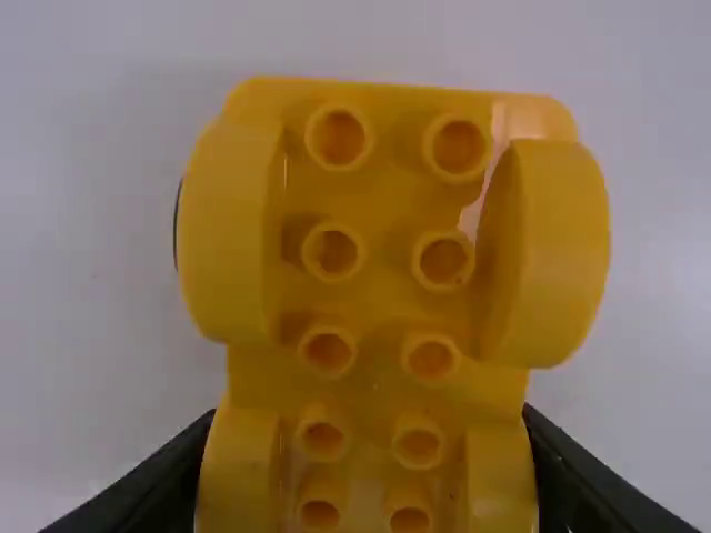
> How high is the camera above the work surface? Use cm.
10.5 cm.
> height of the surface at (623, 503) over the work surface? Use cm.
5.8 cm.
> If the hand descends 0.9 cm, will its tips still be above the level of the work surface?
Yes.
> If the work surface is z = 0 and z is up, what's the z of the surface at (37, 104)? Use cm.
0.0 cm.
